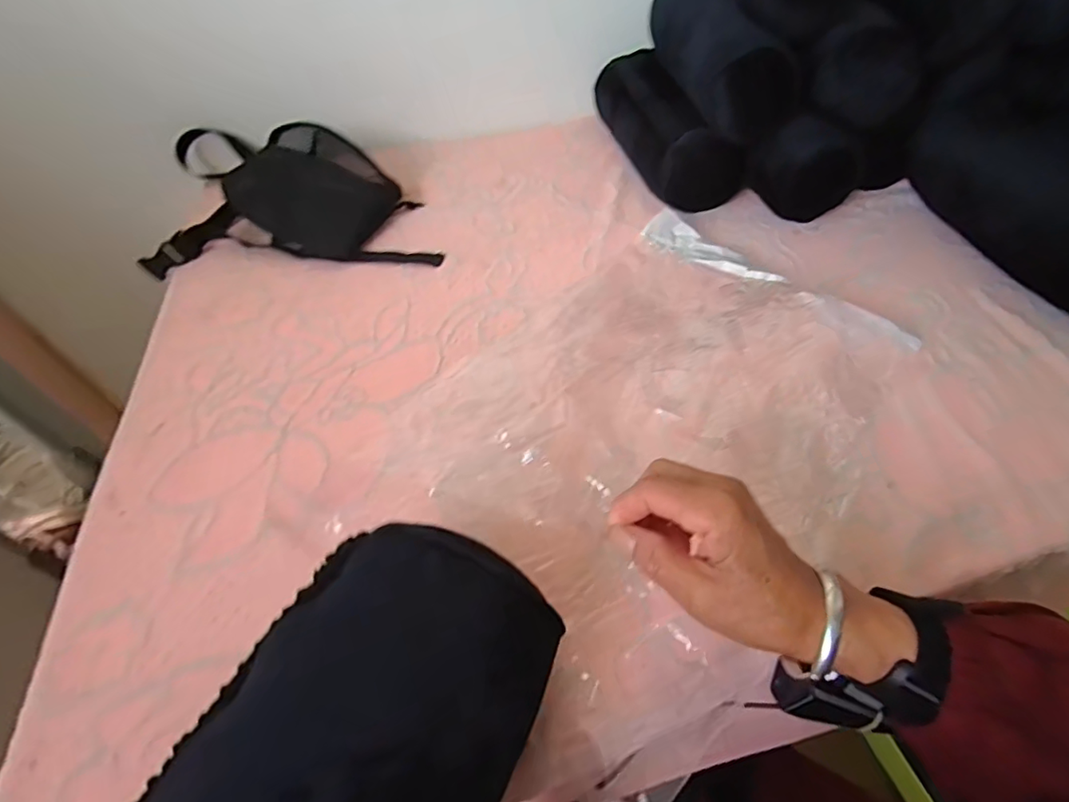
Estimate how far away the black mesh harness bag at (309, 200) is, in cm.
66.1
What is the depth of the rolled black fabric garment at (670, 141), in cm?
73.5
